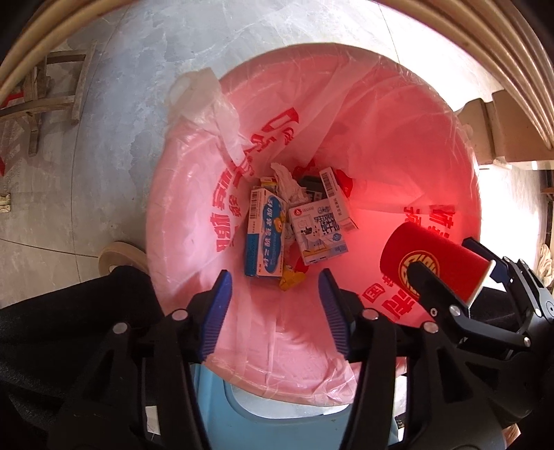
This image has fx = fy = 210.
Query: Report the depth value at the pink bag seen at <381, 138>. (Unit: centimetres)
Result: Somewhere near 18.0 centimetres.
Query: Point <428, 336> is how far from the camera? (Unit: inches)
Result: Roughly 2.3 inches from the viewpoint.
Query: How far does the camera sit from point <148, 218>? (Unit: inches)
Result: It's about 3.6 inches away.
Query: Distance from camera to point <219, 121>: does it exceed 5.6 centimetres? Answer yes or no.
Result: yes
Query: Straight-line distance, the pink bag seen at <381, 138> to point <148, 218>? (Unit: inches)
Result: Looks like 8.1 inches.
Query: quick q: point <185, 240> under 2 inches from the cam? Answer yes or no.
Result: no
